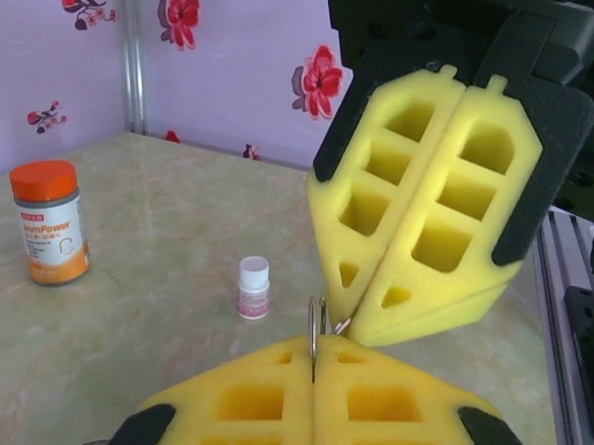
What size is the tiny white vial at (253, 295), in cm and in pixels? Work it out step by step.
Real span ≈ 5.6 cm
Edges: (252, 319), (255, 257)
Apparent span = √((255 - 252)² + (319 - 257)²) = 62 px
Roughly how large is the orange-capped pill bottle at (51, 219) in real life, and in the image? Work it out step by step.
Real span ≈ 11.6 cm
Edges: (39, 161), (66, 283)
Apparent span = √((66 - 39)² + (283 - 161)²) = 125 px
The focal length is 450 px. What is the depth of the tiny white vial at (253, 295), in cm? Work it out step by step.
Distance = focal length × real span / apparent span = 450 × 5.6 / 62 = 40.6 cm
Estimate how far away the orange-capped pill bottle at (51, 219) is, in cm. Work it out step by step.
Distance = focal length × real span / apparent span = 450 × 11.6 / 125 = 41.8 cm
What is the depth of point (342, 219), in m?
0.110
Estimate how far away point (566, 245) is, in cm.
57.8
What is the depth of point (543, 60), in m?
0.098
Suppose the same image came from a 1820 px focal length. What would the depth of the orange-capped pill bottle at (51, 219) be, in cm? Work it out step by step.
Distance = focal length × real span / apparent span = 1820 × 11.6 / 125 = 168.9 cm
